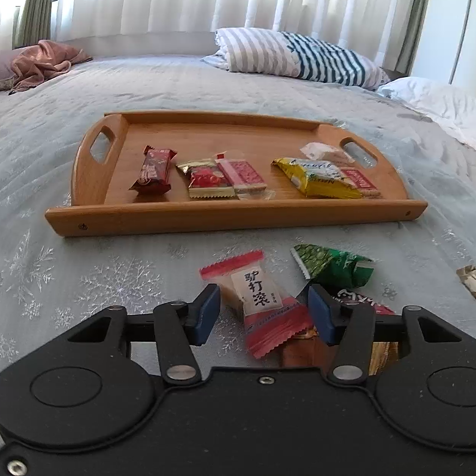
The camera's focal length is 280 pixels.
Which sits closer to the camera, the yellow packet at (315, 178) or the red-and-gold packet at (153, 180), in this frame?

red-and-gold packet

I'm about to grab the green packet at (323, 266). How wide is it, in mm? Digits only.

25

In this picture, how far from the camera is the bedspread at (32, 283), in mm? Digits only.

145

